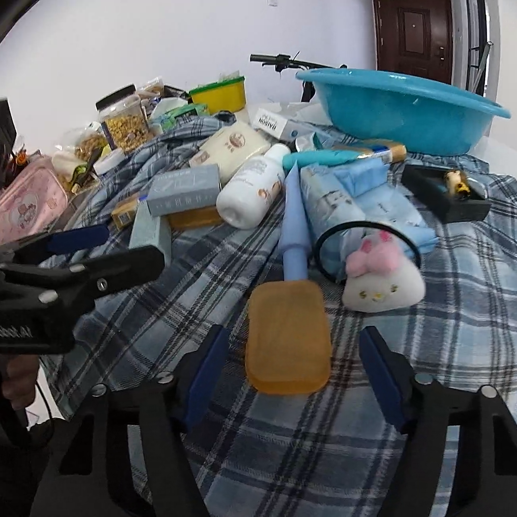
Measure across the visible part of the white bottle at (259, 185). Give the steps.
Real size ~ 3.7 cm
Edges: (236, 171), (277, 197)
Size in the image = sqrt((277 - 236)**2 + (197 - 171)**2) = 49 px
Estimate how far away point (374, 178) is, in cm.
16.7
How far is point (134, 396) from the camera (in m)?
0.061
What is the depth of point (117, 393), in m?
0.061
